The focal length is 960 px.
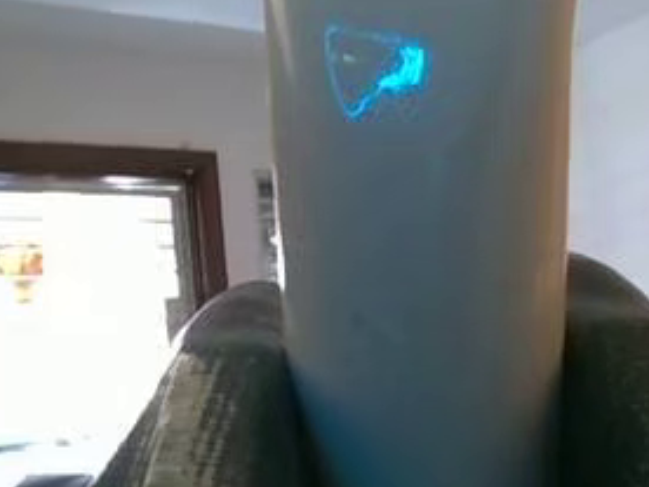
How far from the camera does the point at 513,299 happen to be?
0.213 ft

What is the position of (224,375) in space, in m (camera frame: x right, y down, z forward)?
(-0.007, 0.010, 0.070)

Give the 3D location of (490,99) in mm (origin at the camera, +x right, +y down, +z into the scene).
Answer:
(11, -9, 63)

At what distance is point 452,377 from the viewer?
6.6 cm

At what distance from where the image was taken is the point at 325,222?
2.58 inches

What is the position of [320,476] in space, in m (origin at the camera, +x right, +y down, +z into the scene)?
(0.000, 0.017, 0.070)

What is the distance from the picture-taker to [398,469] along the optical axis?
68mm

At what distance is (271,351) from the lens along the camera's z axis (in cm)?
7.2

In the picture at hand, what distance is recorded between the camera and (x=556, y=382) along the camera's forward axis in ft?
0.226

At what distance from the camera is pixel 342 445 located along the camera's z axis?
0.068 meters

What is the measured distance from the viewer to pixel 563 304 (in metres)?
0.069

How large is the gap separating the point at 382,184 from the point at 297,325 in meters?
0.013

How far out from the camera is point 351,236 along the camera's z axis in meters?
0.065
